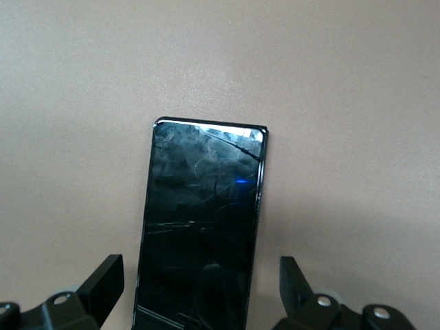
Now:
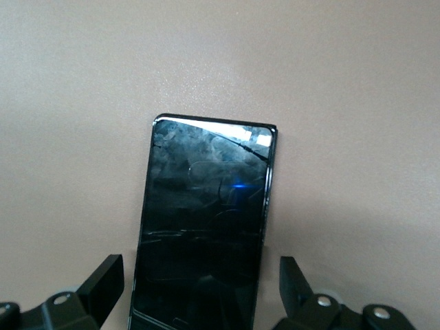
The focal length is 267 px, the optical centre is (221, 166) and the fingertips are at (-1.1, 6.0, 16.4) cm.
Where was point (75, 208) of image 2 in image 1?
[83, 205]
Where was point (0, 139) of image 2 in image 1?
[12, 142]
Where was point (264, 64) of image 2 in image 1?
[255, 69]
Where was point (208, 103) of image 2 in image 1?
[204, 106]
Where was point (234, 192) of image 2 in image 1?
[228, 189]
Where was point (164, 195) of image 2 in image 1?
[165, 192]
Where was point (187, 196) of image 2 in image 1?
[186, 193]
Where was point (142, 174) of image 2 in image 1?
[144, 173]
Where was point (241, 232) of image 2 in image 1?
[236, 225]
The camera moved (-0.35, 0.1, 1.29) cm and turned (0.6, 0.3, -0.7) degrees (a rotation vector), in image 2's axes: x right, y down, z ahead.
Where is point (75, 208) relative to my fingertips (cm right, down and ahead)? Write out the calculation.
Same point in image 1: (83, 205)
Lens distortion: small
Corrected for the turn = (83, 205) rotated by (-0.6, -0.3, 0.7) degrees = (81, 206)
Disparity in x = 81 − 75 = 6 px, too small to triangulate
Estimated depth ≈ 17.0 cm
Right of the camera = (x − centre x) × depth ÷ focal length = (75 − 221) × 17.0 ÷ 267 = -9.3 cm
Down from the camera = (y − centre y) × depth ÷ focal length = (208 − 166) × 17.0 ÷ 267 = 2.7 cm
From the fingertips = (right, down, depth) − fingertips = (-9.3, 2.7, 17.0) − (-1.1, 6.0, 16.4) = (-8.2, -3.3, 0.6) cm
Is that point where the fingertips would close? no
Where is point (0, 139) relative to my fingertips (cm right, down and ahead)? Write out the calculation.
Same point in image 1: (12, 142)
Lens distortion: small
Corrected for the turn = (12, 142) rotated by (-0.6, -0.3, 0.7) degrees = (10, 142)
Disparity in x = 10 − 0 = 10 px
Pixels from centre = 10 − 221 = -211 px
Depth = (focal length × move right − pixels from centre × move ahead) ÷ disparity = (267 × (-0.35) − (-211) × 1.29) ÷ 10 = (-93.45 − (-272.19)) ÷ 10 = 178.74 ÷ 10 = 17.9 cm
Right of the camera ≈ -15.0 cm
Down from the camera ≈ -1.8 cm
From the fingertips = (right, down, depth) − fingertips = (-15.0, -1.8, 17.9) − (-1.1, 6.0, 16.4) = (-13.9, -7.8, 1.5) cm
Is that point where the fingertips would close? no
